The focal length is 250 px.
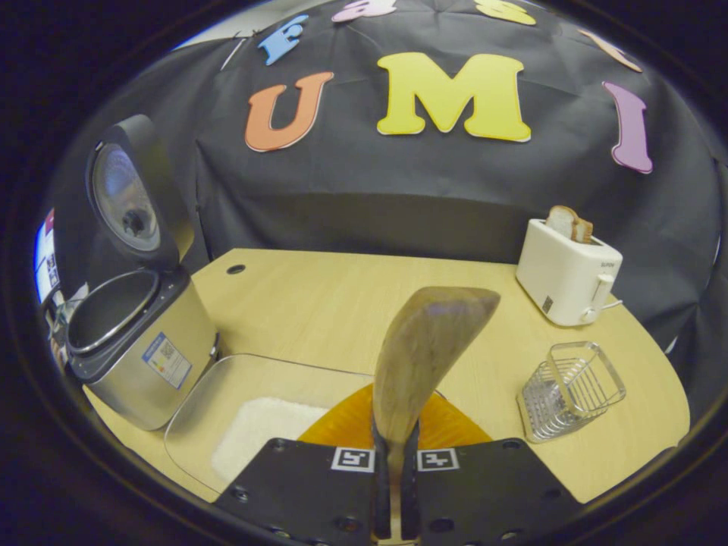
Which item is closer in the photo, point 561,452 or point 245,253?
point 561,452

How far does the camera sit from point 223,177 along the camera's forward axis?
71.5cm

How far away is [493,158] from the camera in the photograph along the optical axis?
0.444m

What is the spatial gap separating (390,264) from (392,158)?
11.52 inches

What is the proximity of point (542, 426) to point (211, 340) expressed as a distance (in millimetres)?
417

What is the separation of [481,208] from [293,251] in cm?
52.4

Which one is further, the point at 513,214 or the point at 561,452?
the point at 513,214

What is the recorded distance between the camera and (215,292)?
1.708ft

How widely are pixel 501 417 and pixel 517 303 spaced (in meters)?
0.283

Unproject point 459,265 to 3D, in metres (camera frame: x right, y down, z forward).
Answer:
(0.235, -0.027, 0.585)

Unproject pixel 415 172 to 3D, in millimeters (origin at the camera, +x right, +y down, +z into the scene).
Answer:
(111, -266, 529)

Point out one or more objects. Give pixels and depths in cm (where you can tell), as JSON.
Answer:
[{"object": "wire chopstick holder", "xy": [569, 388]}, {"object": "white toaster", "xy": [566, 277], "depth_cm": 30.3}, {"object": "clear tray", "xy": [204, 393]}, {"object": "wooden spoon", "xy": [428, 345]}, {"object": "rice cooker", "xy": [143, 356]}, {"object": "wooden table", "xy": [318, 303], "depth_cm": 46.1}]

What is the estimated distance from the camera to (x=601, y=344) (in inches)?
10.60

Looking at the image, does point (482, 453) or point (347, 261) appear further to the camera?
point (347, 261)

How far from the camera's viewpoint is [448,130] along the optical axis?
0.453 metres

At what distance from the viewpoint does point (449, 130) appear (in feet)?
1.485

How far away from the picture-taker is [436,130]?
0.465 metres

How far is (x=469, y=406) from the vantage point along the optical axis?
0.766 ft
